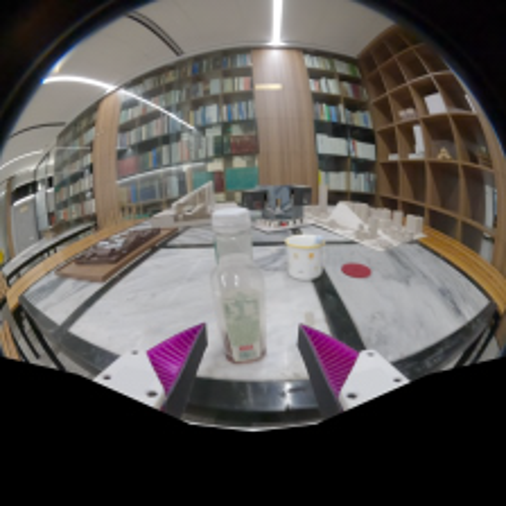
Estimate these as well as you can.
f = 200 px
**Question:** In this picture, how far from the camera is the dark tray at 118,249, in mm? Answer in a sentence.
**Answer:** The dark tray at 118,249 lies at roughly 624 millimeters from the camera.

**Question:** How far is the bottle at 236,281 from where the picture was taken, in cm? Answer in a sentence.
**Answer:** The distance between the lens and the bottle at 236,281 is 20.4 centimeters.

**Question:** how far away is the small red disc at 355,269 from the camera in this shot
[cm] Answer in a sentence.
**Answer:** The small red disc at 355,269 is at a depth of 49.2 centimeters.

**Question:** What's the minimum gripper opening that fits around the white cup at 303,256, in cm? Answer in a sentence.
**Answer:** The physical width of the white cup at 303,256 comes out to 8.2 centimeters.

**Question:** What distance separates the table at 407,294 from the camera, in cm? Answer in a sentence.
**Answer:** The table at 407,294 sits 34.8 centimeters from the camera.

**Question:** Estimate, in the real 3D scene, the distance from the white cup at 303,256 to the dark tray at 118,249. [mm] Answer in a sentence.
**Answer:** Going straight from the white cup at 303,256 to the dark tray at 118,249 covers 654 millimeters.

